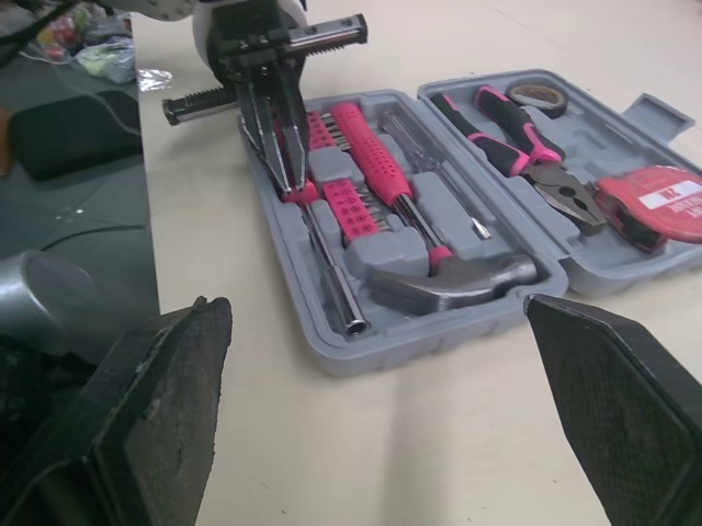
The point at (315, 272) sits 20.2 cm from the camera.
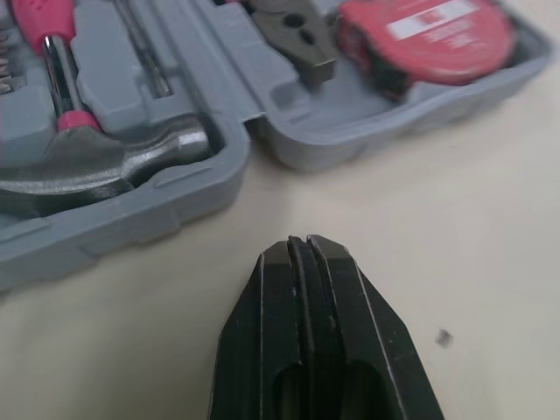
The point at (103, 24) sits 13.0 cm from the camera.
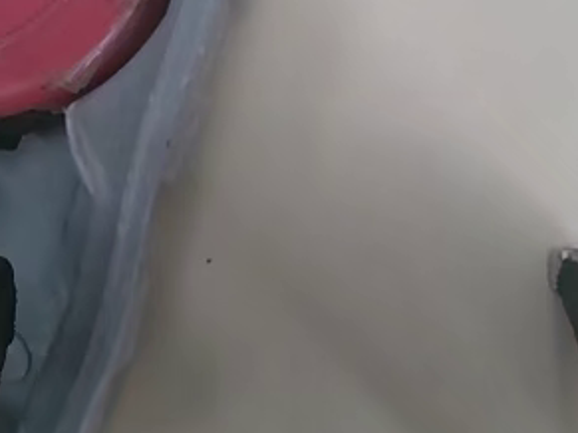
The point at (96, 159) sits 8.9 cm from the camera.
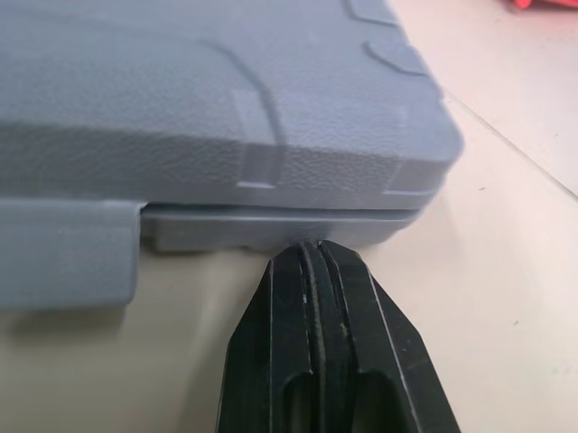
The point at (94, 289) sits 6.4 cm from the camera.
